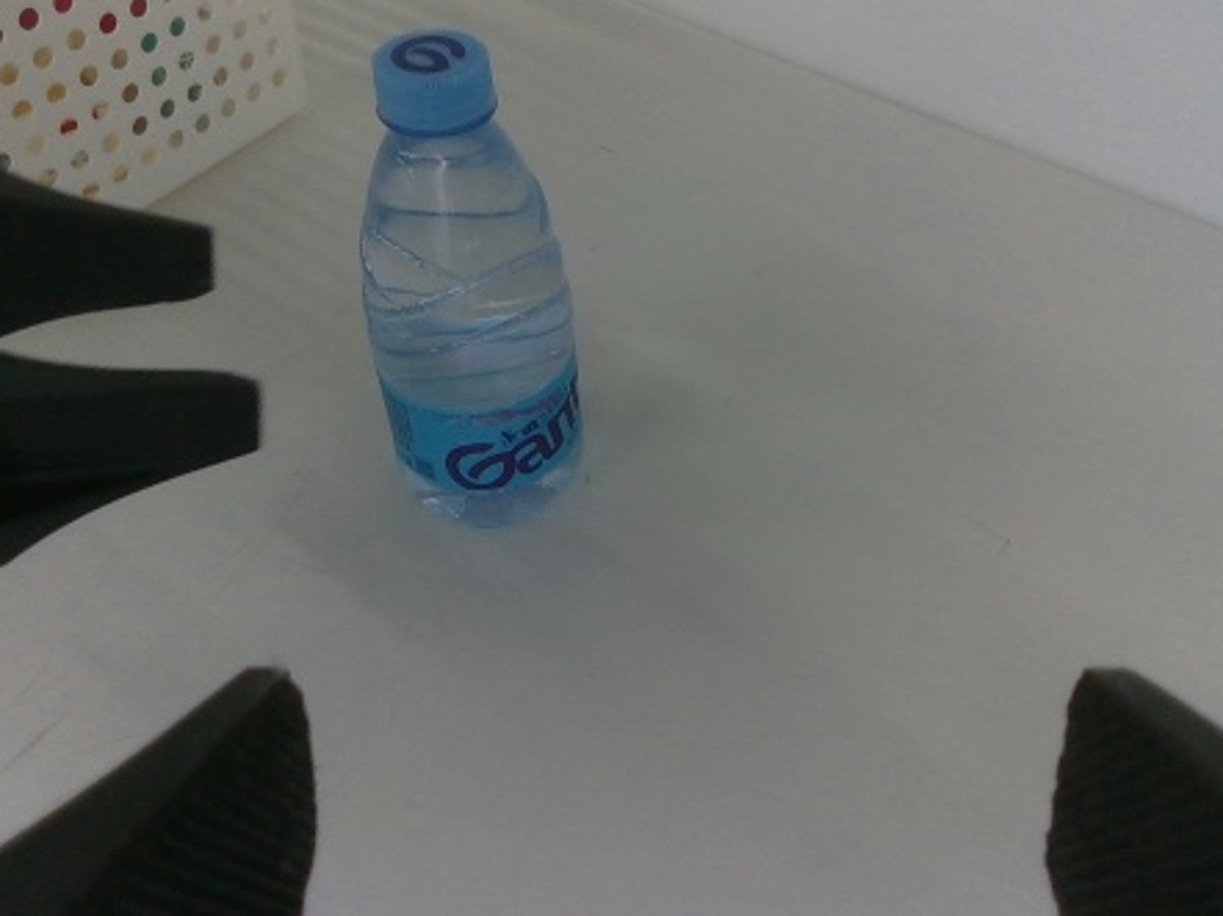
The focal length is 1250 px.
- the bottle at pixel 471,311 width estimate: 59 mm.
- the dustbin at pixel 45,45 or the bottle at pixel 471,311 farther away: The dustbin.
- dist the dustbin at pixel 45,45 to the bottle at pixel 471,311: 238 mm.
